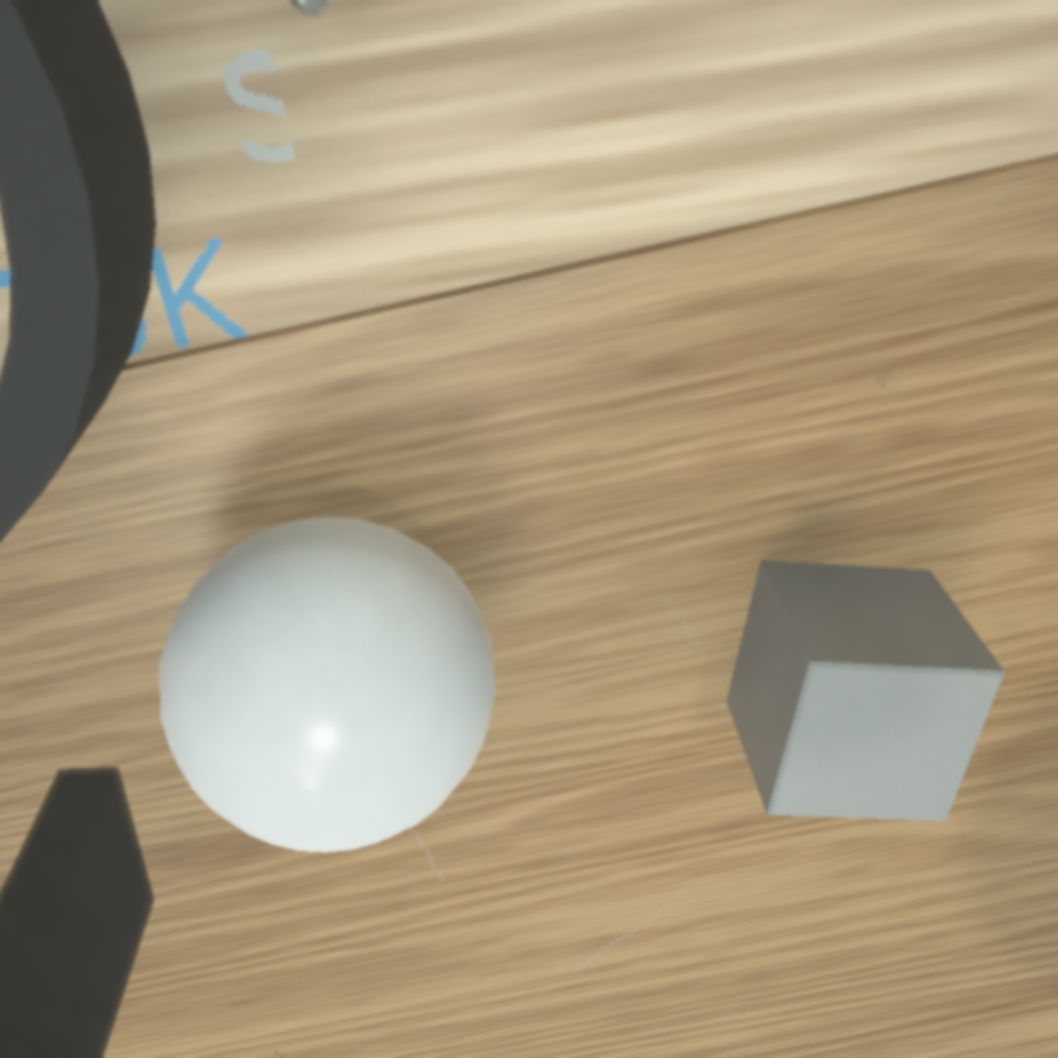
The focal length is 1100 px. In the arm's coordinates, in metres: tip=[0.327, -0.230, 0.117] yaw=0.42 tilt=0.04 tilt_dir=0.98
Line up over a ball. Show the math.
Ball: at (326, 684)
Spot straight below the gripper: (563, 493)
Error right in the picture ≈ -0.029 m
Error up in the picture ≈ -0.003 m
Picture right, in the arm's axes = (cos(yaw), sin(yaw)) = (cos(0.42), sin(0.42)) = (0.913, 0.408)
Picture up, in the arm's axes = (-sin(yaw), cos(yaw)) = (-0.408, 0.913)
Move = error right × picture right + error up × picture up = -0.029 × (0.913, 0.408) + (-0.003) × (-0.408, 0.913) = (-0.025, -0.015) m
Goal = tip + move = (0.327, -0.230) + (-0.025, -0.015) = (0.302, -0.245) m
Distance to move = √((-0.025)² + (-0.015)²) = 0.029 m
Already lined up (within 0.02 m)? 0.029 ≥ 0.02, so no
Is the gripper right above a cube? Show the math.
Cube: at (859, 692)
Spot straight below the gripper: (563, 493)
Error right in the picture ≈ 0.033 m
Error up in the picture ≈ -0.016 m
Picture right, in the arm's axes = (cos(yaw), sin(yaw)) = (cos(0.42), sin(0.42)) = (0.913, 0.408)
Picture up, in the arm's axes = (-sin(yaw), cos(yaw)) = (-0.408, 0.913)
Move = error right × picture right + error up × picture up = 0.033 × (0.913, 0.408) + (-0.016) × (-0.408, 0.913) = (0.037, -0.001) m
Goal = tip + move = (0.327, -0.230) + (0.037, -0.001) = (0.364, -0.231) m
Distance to move = √(0.037² + (-0.001)²) = 0.037 m
Lined up (within 0.02 m)? 0.037 ≥ 0.02, so no
